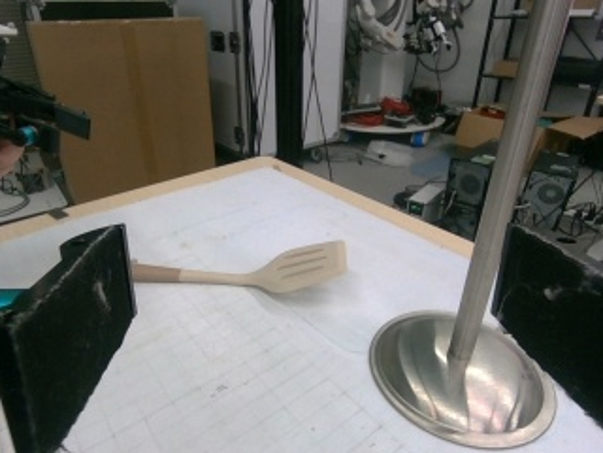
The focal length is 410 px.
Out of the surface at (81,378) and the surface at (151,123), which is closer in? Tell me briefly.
The surface at (81,378).
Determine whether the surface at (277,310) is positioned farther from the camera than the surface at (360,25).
no
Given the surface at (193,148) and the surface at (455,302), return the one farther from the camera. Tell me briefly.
Looks like the surface at (193,148).
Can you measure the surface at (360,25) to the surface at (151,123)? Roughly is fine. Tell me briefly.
Estimated: 1.8 m.
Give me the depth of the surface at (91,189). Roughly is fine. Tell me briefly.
About 1.9 m.
